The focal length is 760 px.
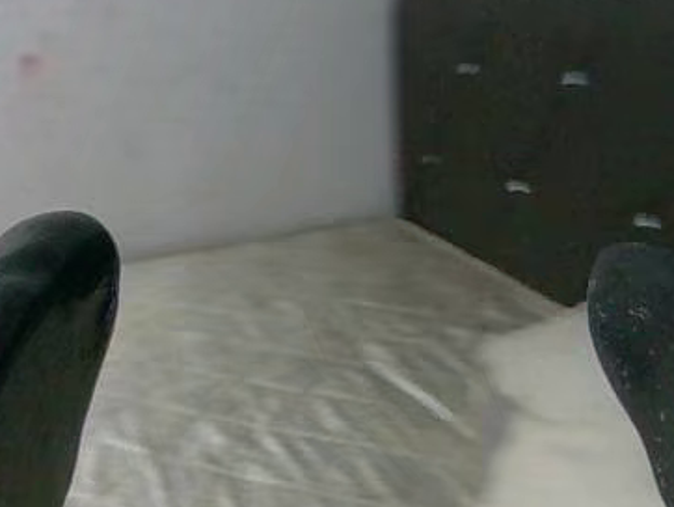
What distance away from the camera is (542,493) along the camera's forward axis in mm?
559

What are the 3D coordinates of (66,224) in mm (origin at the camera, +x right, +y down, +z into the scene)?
(-32, -3, 89)

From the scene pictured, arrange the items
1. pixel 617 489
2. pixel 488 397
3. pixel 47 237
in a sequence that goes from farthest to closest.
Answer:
pixel 488 397 > pixel 617 489 > pixel 47 237

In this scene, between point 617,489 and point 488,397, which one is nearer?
point 617,489

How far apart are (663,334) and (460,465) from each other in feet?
2.530

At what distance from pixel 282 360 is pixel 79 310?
0.966 meters

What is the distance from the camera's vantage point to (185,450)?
2.788 feet

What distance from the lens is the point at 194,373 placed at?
1011mm

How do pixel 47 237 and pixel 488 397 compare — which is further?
pixel 488 397

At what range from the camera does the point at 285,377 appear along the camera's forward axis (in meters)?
0.995

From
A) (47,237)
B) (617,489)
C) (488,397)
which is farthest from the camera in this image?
(488,397)

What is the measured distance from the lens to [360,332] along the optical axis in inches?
43.77

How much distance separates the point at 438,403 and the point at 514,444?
1.020 feet

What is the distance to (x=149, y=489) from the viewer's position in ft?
2.586

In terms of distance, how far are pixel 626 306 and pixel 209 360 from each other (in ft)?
3.225

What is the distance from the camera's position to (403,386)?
3.181ft

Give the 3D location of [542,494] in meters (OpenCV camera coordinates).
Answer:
(0.147, 0.172, 0.557)

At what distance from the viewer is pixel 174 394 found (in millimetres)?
961

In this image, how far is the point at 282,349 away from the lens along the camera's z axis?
1.068 m

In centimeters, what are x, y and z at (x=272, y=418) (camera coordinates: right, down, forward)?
(-7.7, 19.5, 90.7)

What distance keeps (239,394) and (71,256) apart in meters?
0.896

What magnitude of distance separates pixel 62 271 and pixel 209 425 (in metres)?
0.849
